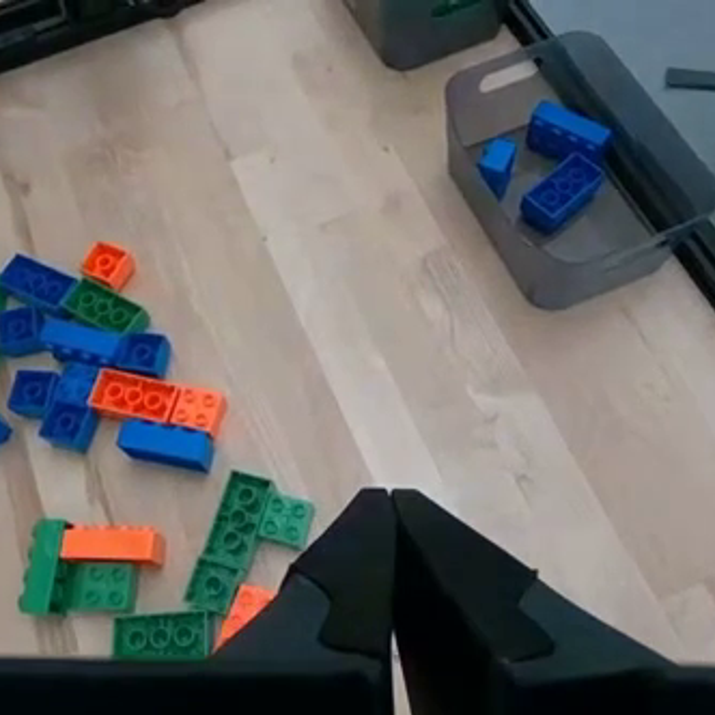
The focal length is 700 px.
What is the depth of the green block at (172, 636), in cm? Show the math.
Physical size ~ 6.5 cm
Endpoints: (115, 636), (209, 636)
Apparent size = 209 - 115 = 94 px
Depth = focal length * physical size / apparent size = 700 * 6.5 / 94 = 48.4 cm
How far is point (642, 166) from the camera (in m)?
0.559
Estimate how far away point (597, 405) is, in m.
0.520
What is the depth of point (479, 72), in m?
0.561
